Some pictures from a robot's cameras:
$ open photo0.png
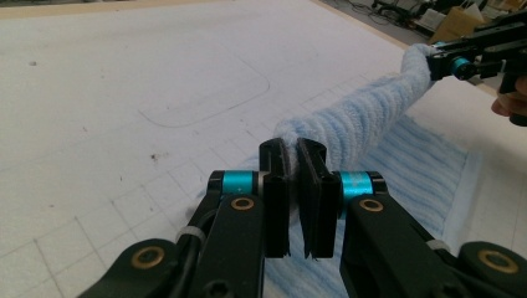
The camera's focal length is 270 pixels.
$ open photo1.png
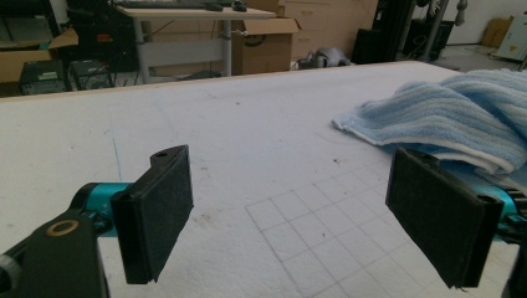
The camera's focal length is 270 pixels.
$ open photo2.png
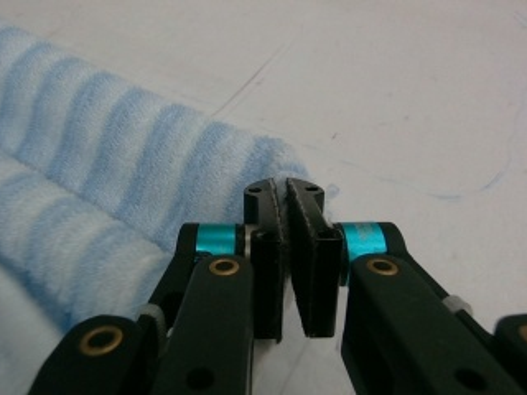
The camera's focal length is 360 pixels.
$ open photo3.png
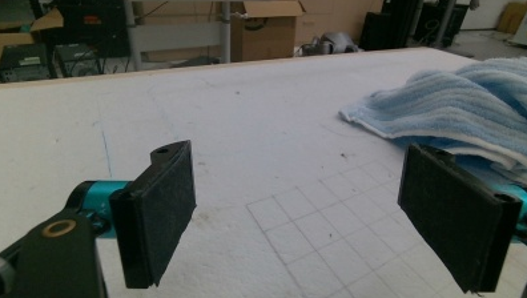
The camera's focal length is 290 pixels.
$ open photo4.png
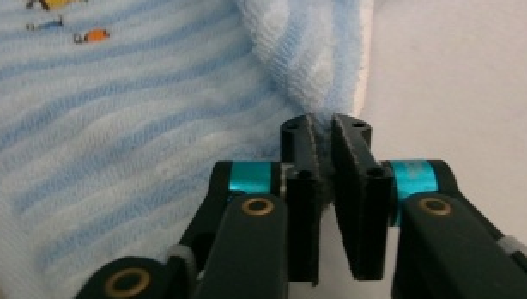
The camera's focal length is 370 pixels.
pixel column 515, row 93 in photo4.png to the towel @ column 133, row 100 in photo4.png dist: 13.5 cm
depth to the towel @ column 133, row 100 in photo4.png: 12.0 cm
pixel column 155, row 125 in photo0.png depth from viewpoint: 21.8 cm
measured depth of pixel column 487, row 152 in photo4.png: 12.0 cm
